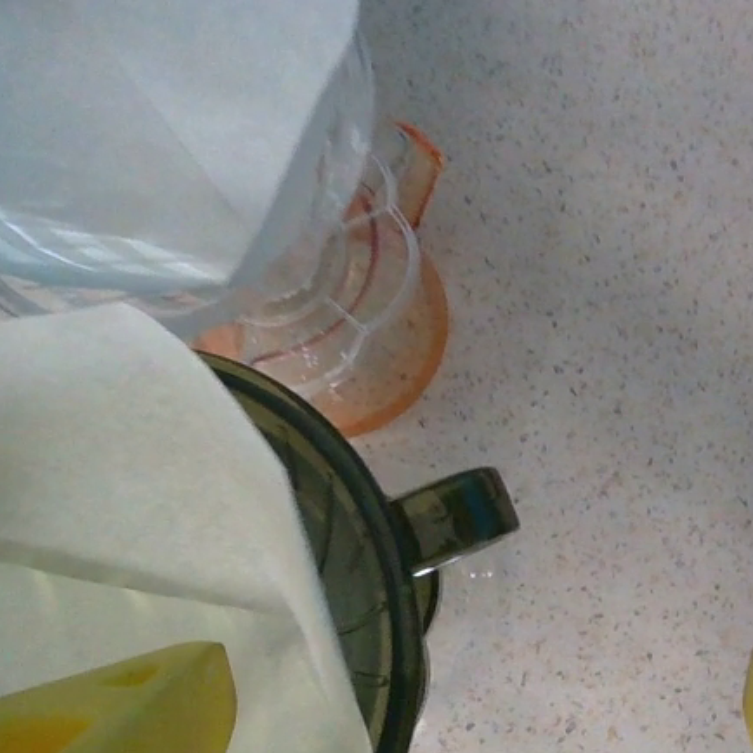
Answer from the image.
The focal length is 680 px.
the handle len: 1.9 cm
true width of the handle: 1.4 cm
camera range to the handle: 12.3 cm
